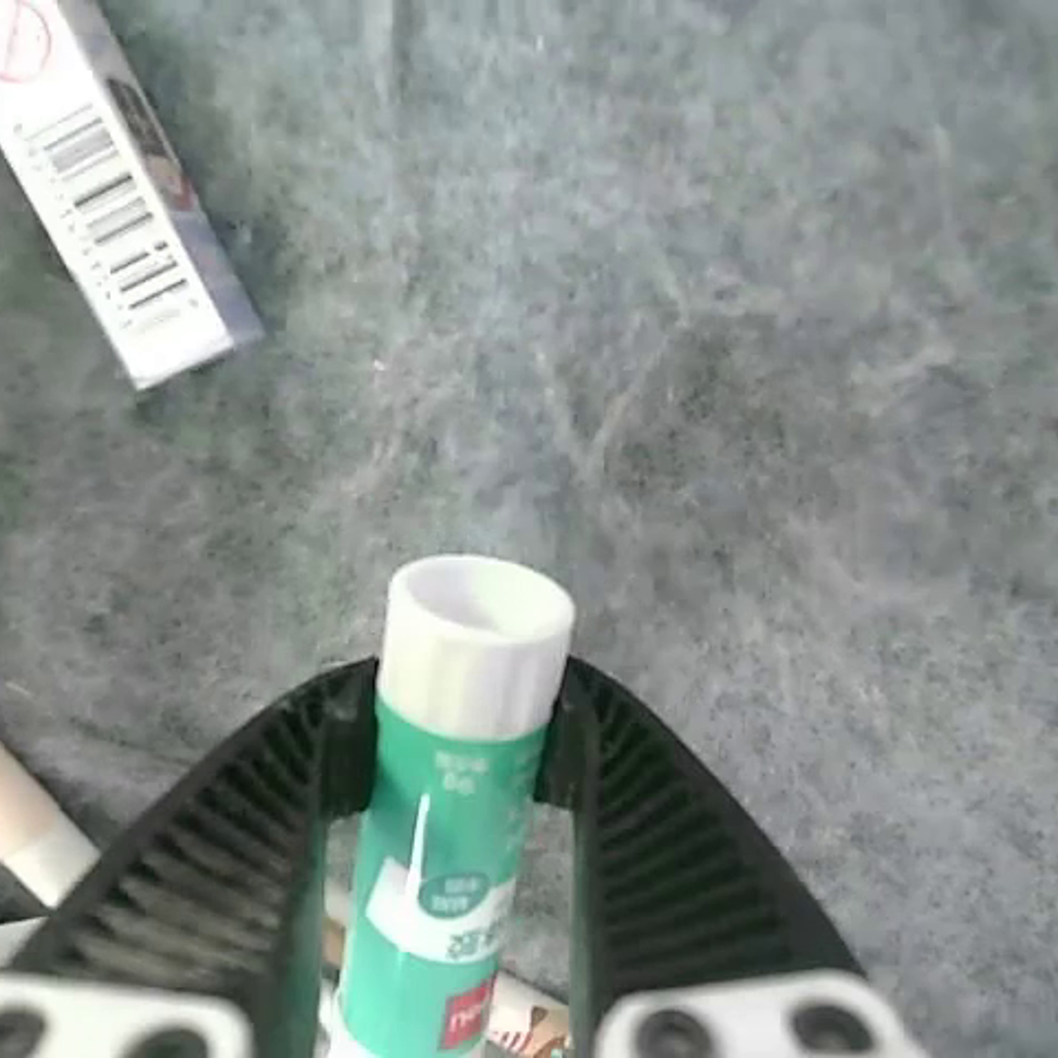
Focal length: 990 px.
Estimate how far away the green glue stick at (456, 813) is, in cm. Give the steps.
Actual size ≈ 1.9 cm
Endpoints: (371, 802), (526, 823)
Size in pixels = √((526 − 371)² + (823 − 802)²) = 156 px
Distance = focal length × actual size ÷ size in pixels = 990 × 1.9 ÷ 156 = 12.1 cm
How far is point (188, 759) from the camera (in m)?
0.169
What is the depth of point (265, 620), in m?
0.163
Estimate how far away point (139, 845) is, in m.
0.094
